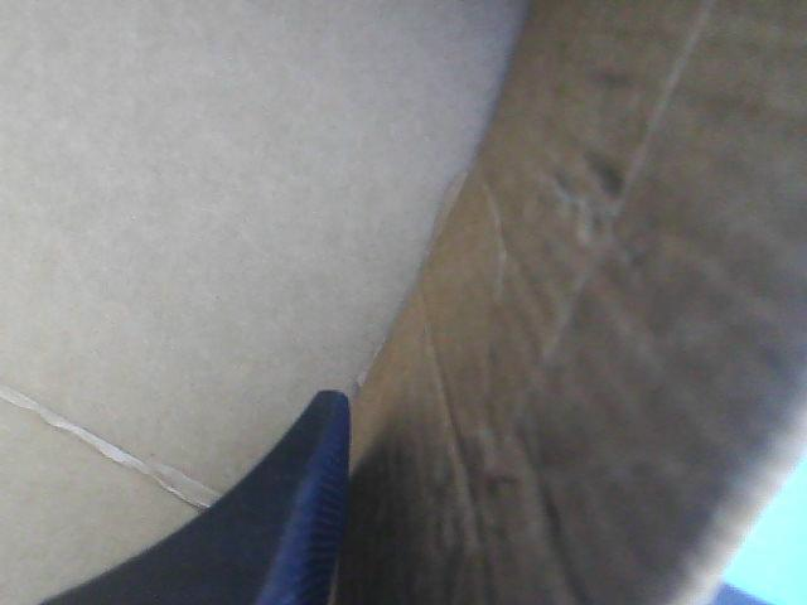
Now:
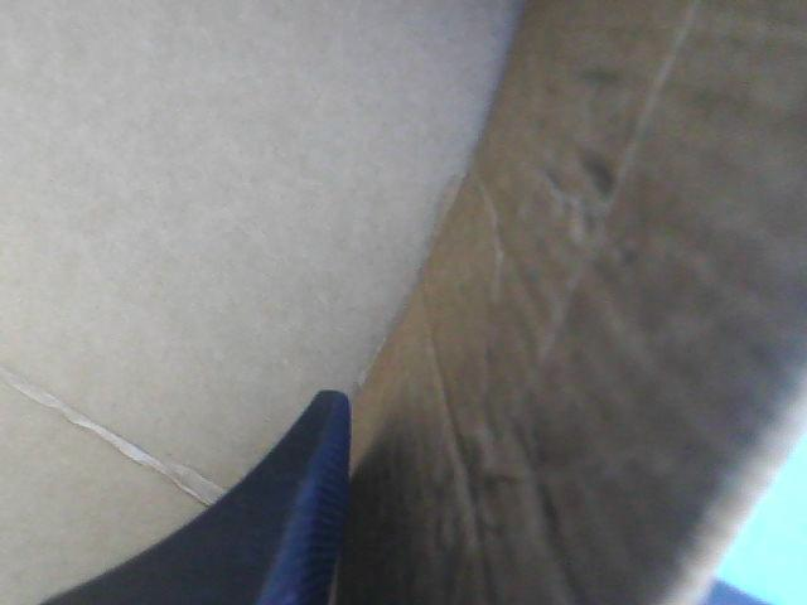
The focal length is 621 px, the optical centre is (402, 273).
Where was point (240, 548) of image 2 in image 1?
on the gripper
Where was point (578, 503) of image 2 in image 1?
on the gripper
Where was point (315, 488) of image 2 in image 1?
on the gripper
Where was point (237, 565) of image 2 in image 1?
on the gripper
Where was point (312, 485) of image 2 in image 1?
on the gripper
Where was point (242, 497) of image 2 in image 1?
on the gripper
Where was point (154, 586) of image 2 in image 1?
on the gripper
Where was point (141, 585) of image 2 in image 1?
on the gripper
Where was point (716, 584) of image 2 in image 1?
on the gripper
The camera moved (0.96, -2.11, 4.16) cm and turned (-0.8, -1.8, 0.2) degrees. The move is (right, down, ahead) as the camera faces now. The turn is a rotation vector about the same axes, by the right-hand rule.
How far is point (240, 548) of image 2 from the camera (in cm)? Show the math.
In image 1: it moves with the camera, so can't triangulate
Depth by eye ≈ 6.9 cm
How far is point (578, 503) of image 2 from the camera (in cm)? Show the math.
In image 1: it moves with the camera, so can't triangulate
Depth by eye ≈ 7.5 cm
